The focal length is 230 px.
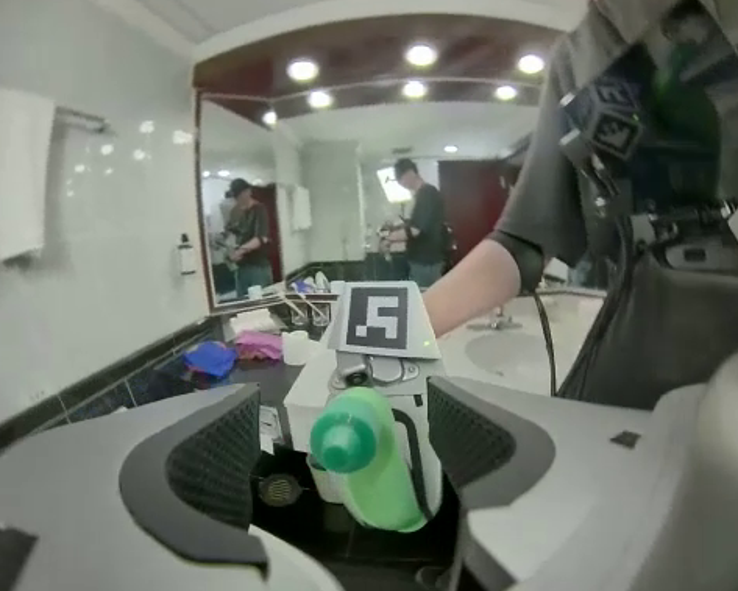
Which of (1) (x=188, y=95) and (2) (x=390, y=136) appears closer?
(1) (x=188, y=95)

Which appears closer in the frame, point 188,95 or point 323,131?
point 188,95

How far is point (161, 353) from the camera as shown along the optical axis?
68.7 cm

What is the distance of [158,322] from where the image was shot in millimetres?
676

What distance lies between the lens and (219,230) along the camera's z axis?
0.937 metres

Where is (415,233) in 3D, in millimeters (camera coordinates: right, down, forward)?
(456, -591, 2198)

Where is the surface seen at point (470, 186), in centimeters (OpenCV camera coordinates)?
(97.9, -100.6, 201.5)

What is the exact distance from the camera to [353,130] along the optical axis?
189.3 centimetres

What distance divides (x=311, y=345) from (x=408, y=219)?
1697 mm

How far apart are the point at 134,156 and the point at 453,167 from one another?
229.6cm

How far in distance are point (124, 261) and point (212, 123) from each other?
758mm

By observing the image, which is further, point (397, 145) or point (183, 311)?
point (397, 145)

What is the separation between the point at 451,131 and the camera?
183.3 cm

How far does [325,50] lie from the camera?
24.63 inches

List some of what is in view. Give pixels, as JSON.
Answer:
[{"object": "green cap", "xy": [348, 445]}]

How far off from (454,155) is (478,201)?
493 millimetres

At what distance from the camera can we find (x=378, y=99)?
100.6cm

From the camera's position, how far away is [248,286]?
3.782ft
